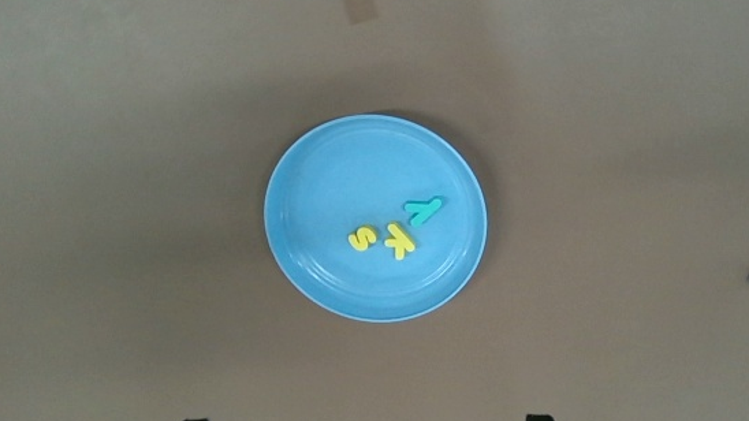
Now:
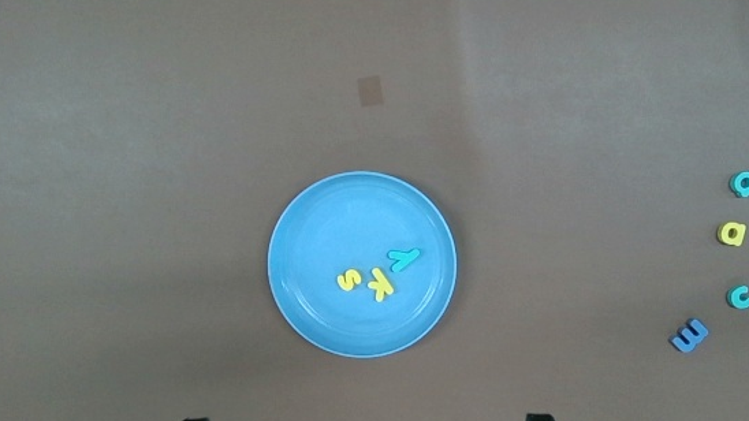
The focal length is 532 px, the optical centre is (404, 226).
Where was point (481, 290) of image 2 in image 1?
[519, 237]
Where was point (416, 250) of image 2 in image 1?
[437, 200]
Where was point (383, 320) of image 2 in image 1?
[406, 278]
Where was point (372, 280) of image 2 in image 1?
[389, 238]
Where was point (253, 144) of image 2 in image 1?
[225, 88]
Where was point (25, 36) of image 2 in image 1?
out of view
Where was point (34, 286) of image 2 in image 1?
[27, 267]
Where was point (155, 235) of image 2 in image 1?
[137, 205]
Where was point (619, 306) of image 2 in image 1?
[688, 245]
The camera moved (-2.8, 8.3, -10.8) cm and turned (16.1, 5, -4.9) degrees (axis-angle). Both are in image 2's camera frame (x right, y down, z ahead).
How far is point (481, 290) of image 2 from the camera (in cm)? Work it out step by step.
Match in image 1: (519, 237)
Lens distortion: small
Corrected for the turn = (519, 237) rotated by (-16.1, -5, 4.9) degrees = (467, 398)
Disparity in y = 398 − 290 = 108 px
Pixels from centre = 398 − 226 = 172 px
Depth = (focal length × move down − pixels from centre × move ahead) / disparity = (532 × 8.3 − 172 × (-10.8)) / 108 = (4415.6 − (-1857.6)) / 108 = 6273.2 / 108 = 58.1 cm
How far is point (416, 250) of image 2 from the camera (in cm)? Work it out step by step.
Match in image 1: (437, 200)
Lens distortion: small
Corrected for the turn = (437, 200) rotated by (-16.1, -5, 4.9) degrees = (386, 353)
Disparity in y = 353 − 250 = 103 px
Pixels from centre = 353 − 226 = 127 px
Depth = (focal length × move down − pixels from centre × move ahead) / disparity = (532 × 8.3 − 127 × (-10.8)) / 103 = (4415.6 − (-1371.6)) / 103 = 5787.2 / 103 = 56.2 cm
